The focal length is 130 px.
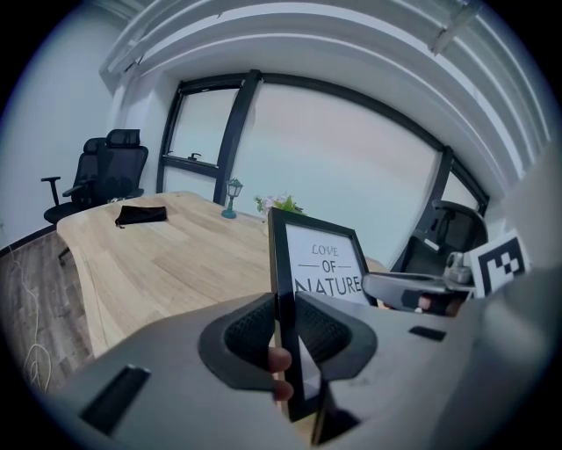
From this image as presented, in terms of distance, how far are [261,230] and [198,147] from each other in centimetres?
111.2

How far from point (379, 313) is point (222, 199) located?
3.852 feet

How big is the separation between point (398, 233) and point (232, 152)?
1.493 meters

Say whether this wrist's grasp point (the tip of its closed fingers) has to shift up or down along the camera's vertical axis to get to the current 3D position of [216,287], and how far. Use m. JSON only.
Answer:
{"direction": "down", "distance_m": 0.084}

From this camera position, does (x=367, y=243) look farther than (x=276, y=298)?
Yes

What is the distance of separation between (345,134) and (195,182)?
1344 mm

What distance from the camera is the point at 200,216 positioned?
53.0cm

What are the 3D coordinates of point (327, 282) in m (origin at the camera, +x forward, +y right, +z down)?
(0.133, 0.048, 0.062)

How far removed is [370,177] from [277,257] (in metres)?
1.026

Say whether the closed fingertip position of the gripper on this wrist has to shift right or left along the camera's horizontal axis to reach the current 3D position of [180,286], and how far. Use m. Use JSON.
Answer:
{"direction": "left", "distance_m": 0.224}

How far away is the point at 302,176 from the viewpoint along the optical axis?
93.0 cm

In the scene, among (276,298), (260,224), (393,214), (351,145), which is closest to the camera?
(276,298)

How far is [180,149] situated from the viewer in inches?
41.48

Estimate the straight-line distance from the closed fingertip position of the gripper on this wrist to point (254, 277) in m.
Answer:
0.246

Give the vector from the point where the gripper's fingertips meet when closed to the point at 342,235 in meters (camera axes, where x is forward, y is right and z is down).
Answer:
(0.060, 0.073, -0.040)

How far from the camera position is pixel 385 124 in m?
0.678

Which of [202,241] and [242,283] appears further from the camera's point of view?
[202,241]

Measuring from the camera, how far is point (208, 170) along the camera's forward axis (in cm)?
100.0

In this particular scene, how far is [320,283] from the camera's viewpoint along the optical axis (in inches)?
5.13

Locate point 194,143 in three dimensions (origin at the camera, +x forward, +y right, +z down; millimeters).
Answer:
(1007, -855, -792)

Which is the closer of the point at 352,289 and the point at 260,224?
the point at 352,289

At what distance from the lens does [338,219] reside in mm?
968

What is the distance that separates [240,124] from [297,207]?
2.814 feet

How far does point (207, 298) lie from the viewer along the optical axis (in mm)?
227

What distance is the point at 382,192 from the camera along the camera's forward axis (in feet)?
2.754

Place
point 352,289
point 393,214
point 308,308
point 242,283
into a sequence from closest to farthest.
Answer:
1. point 308,308
2. point 352,289
3. point 242,283
4. point 393,214

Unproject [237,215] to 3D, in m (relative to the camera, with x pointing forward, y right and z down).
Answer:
(0.666, -0.239, -0.053)
